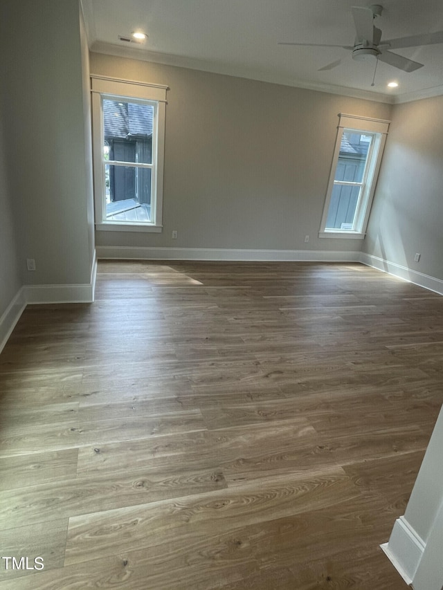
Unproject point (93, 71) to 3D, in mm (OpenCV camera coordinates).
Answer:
(-1558, -2728, 4160)

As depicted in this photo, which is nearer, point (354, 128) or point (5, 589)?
point (5, 589)

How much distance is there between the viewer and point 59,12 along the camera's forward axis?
262 cm

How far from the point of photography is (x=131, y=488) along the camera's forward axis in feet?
4.88

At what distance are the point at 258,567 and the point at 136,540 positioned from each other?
0.46 metres

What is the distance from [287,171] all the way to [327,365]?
3.65 m

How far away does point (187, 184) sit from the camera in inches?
194

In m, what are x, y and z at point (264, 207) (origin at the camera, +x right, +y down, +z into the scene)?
(0.69, -1.38, 5.40)

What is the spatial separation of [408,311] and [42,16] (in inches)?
175

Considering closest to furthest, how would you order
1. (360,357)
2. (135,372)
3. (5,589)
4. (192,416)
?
(5,589)
(192,416)
(135,372)
(360,357)

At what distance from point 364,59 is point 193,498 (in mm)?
3771

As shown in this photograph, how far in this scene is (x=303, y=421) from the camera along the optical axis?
201 cm

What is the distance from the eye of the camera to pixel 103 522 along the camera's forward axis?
1.33 m

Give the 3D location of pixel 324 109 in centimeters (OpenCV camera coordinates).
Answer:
(156, -281, 516)

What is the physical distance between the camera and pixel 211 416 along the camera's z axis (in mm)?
1981

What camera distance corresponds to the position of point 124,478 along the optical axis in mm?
1530

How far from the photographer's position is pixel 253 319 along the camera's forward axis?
3371 mm

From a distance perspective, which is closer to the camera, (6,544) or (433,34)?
(6,544)

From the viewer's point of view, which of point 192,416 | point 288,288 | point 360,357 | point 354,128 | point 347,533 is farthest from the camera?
point 354,128

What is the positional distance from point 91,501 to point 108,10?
3.95 m

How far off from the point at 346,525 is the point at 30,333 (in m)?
2.51

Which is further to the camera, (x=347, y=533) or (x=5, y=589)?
(x=347, y=533)

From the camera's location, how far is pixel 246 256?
556 cm
